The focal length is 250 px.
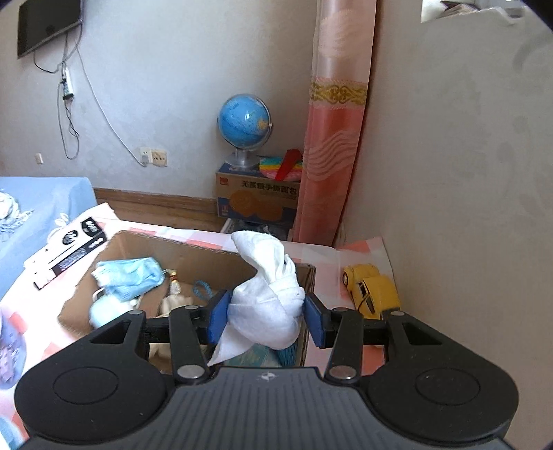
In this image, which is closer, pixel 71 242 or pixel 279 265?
pixel 279 265

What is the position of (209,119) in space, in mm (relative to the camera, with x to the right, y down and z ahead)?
(-258, -528, 1049)

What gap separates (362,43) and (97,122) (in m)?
1.346

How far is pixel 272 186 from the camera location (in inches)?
36.77

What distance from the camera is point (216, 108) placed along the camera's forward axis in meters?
1.015

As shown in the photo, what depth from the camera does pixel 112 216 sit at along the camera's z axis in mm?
469

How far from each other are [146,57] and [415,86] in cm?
114.4

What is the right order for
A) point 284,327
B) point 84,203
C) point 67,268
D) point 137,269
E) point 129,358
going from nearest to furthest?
1. point 129,358
2. point 284,327
3. point 137,269
4. point 67,268
5. point 84,203

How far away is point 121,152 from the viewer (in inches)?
47.56

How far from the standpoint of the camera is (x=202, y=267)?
10.76 inches

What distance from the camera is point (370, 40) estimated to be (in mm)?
457

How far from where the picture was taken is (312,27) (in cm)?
74.1

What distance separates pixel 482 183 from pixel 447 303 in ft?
0.374

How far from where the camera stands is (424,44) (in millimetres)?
236

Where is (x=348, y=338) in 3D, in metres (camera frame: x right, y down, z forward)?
(0.026, 0.032, 0.074)

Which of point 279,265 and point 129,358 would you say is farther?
point 279,265

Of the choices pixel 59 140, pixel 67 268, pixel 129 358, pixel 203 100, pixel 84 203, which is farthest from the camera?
pixel 59 140

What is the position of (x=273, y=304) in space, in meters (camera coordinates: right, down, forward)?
(0.003, 0.033, 0.126)

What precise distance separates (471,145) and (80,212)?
3.202 feet

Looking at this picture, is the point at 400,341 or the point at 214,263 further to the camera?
the point at 214,263

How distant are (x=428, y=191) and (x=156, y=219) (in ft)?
4.267

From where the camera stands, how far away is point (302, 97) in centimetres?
93.9

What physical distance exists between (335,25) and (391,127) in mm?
304
